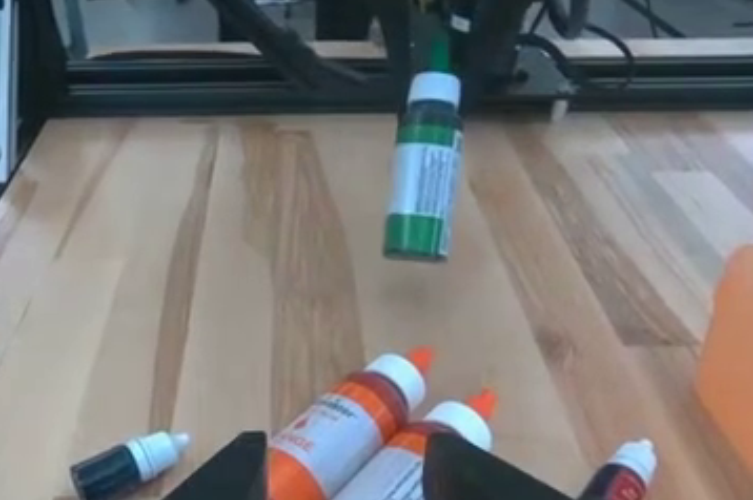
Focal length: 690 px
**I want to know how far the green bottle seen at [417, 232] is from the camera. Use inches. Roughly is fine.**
Approx. 13 in.

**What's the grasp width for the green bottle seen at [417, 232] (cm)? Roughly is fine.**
Approx. 3 cm.

